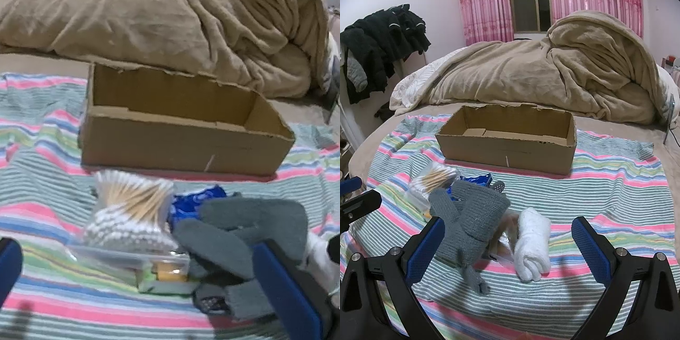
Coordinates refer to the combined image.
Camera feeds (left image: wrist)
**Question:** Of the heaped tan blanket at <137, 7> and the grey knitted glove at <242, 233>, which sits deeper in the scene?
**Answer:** heaped tan blanket

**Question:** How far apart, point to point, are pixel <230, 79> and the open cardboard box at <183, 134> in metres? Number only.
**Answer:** 0.397

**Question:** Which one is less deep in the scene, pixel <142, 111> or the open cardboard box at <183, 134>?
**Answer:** open cardboard box at <183, 134>

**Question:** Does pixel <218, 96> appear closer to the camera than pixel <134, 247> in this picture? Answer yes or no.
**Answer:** No.

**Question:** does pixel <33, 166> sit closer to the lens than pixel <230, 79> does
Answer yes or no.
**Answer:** Yes.

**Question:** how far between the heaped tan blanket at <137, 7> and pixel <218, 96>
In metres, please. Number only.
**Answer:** 0.276

